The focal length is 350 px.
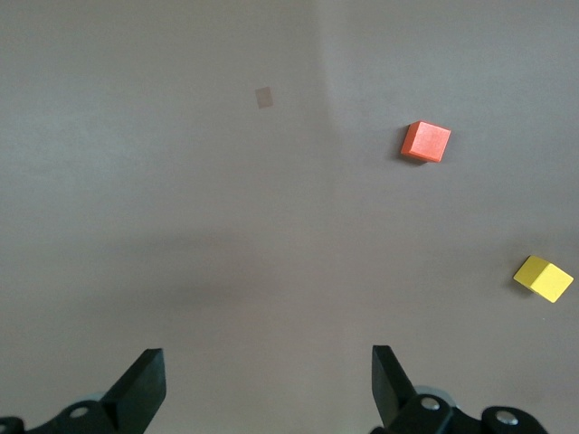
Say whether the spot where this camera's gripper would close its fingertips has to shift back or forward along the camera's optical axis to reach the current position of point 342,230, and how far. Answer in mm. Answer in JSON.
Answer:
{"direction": "forward", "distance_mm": 419}

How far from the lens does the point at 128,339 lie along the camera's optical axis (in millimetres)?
623

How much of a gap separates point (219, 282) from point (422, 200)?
0.367 m

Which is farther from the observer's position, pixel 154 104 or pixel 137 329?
pixel 137 329

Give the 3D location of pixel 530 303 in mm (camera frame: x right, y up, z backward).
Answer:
(413, -143, -603)

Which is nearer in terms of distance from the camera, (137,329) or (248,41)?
(248,41)

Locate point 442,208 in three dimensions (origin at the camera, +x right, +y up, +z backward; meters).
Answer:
(0.248, 0.021, -0.575)

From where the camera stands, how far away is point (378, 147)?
1.837ft

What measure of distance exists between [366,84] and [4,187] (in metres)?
0.616

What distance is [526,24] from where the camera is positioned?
52.5 centimetres

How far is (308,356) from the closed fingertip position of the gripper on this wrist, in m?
0.495

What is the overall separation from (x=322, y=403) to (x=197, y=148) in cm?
50.3

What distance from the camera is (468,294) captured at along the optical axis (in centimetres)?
60.1

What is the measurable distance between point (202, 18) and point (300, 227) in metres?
0.357

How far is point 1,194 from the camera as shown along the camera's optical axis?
581mm

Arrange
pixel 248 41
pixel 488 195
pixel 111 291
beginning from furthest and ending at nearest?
1. pixel 111 291
2. pixel 488 195
3. pixel 248 41

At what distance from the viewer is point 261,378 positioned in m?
0.633

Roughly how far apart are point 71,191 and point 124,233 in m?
0.111

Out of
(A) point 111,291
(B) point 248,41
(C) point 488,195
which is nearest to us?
(B) point 248,41

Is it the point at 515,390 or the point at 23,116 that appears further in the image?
the point at 515,390

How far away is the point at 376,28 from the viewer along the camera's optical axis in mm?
529

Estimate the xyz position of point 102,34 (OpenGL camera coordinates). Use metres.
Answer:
(-0.292, 0.287, -0.535)

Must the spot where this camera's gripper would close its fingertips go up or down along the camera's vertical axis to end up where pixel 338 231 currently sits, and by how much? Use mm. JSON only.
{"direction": "up", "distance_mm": 44}

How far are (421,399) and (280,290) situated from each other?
50.7cm

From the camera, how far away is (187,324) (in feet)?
2.022

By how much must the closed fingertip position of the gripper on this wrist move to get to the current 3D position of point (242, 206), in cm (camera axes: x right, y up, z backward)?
(-7.1, 8.6, -41.5)

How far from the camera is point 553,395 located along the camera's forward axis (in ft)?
2.075
